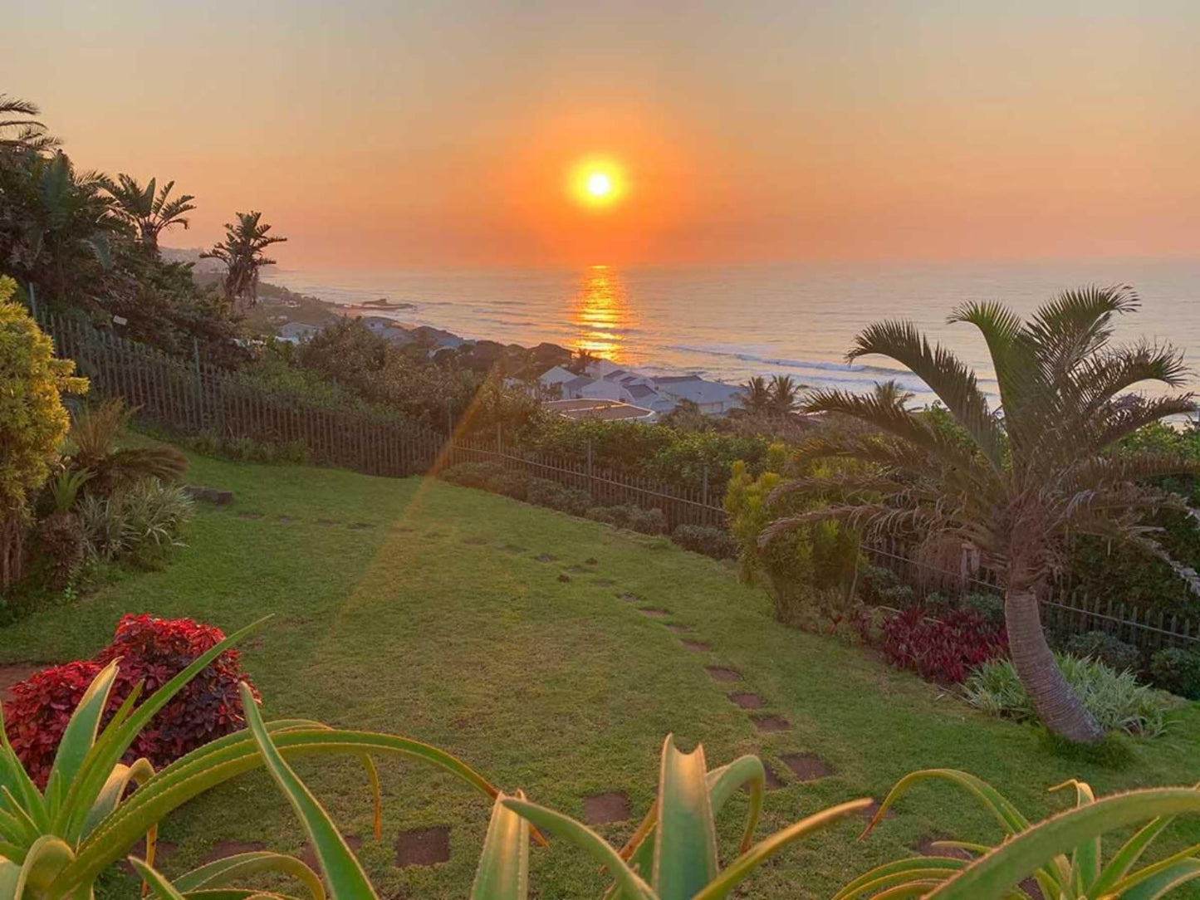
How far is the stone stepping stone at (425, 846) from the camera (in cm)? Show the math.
Endpoints: (395, 847), (450, 847)
Actual size ≈ 31.8 cm
Apparent size = 450 - 395 = 55 px
Focal length ≈ 810 px
Depth = focal length * actual size / apparent size = 810 * 31.8 / 55 = 468.3 cm
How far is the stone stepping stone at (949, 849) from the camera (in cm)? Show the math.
Endpoints: (917, 846), (975, 853)
Actual size ≈ 35.6 cm
Apparent size = sqrt((975 - 917)^2 + (853 - 846)^2) = 58 px
Depth = focal length * actual size / apparent size = 810 * 35.6 / 58 = 497.2 cm
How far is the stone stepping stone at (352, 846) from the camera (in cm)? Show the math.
Endpoints: (300, 855), (361, 845)
Actual size ≈ 35.5 cm
Apparent size = sqrt((361 - 300)^2 + (855 - 845)^2) = 62 px
Depth = focal length * actual size / apparent size = 810 * 35.5 / 62 = 463.8 cm
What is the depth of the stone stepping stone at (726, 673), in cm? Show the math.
Endpoints: (706, 669), (742, 677)
Actual size ≈ 34.5 cm
Apparent size = sqrt((742 - 706)^2 + (677 - 669)^2) = 37 px
Depth = focal length * actual size / apparent size = 810 * 34.5 / 37 = 755.3 cm
